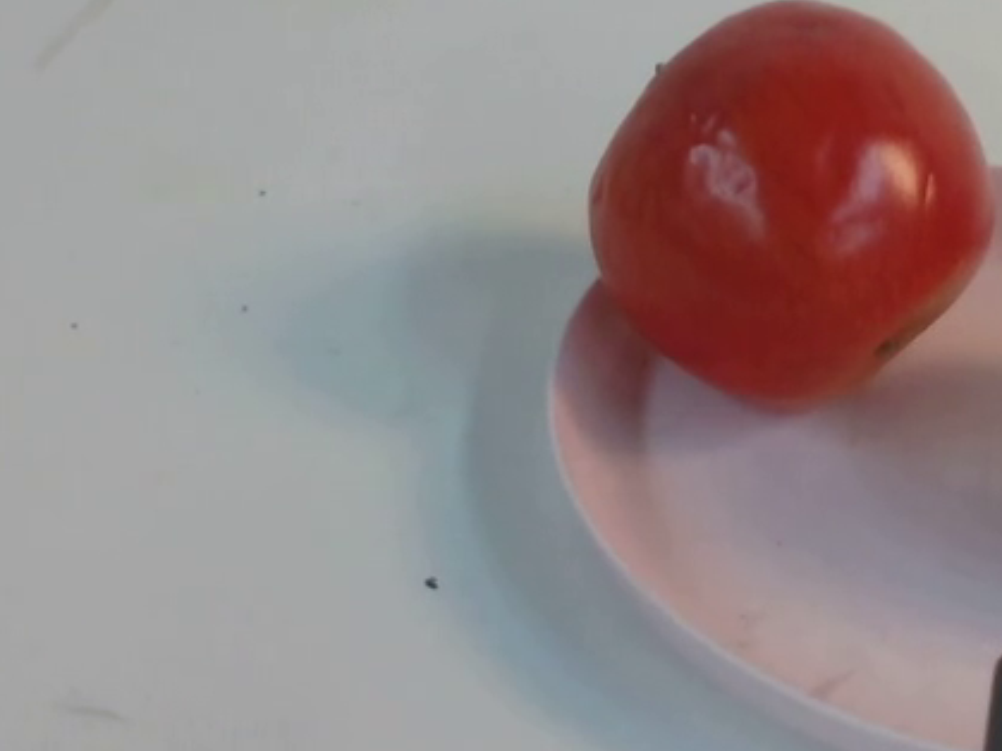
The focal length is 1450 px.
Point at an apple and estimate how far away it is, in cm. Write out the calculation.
Position in the image: (795, 199)
Opposite edges: (639, 331), (936, 72)
Size in pixels = √((936 − 639)² + (331 − 72)²) = 394 px
Physical size ≈ 7.7 cm
Depth = focal length × physical size ÷ size in pixels = 1450 × 7.7 ÷ 394 = 28.3 cm
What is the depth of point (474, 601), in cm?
28.7
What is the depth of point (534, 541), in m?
0.30
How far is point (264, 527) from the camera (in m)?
0.30
